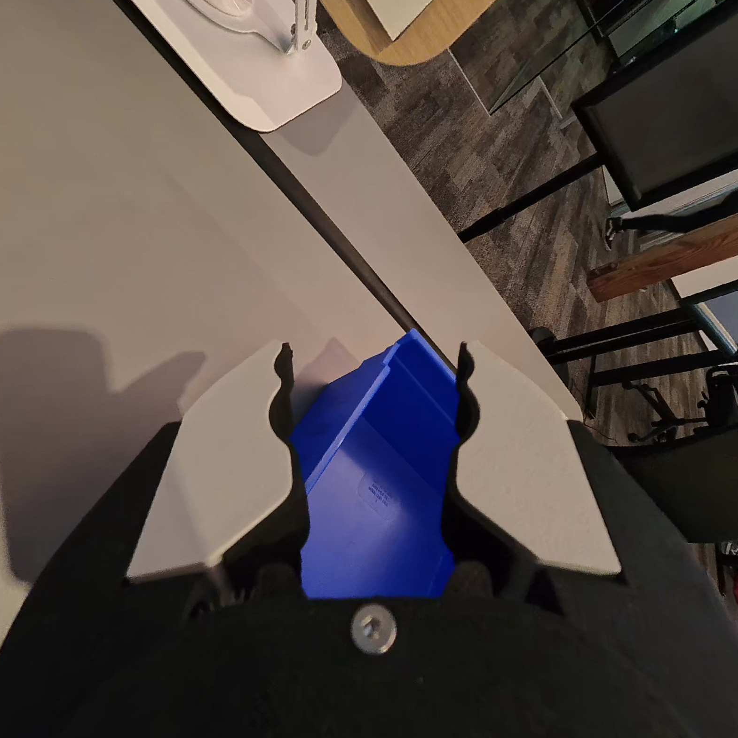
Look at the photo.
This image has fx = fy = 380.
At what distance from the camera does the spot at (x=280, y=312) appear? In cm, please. 29.8
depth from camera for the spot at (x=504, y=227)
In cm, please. 209.1
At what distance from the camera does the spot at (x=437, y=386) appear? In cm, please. 26.0
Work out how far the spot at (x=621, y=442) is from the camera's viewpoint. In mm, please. 2397
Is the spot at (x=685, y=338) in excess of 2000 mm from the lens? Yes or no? Yes
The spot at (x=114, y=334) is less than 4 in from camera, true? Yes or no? No
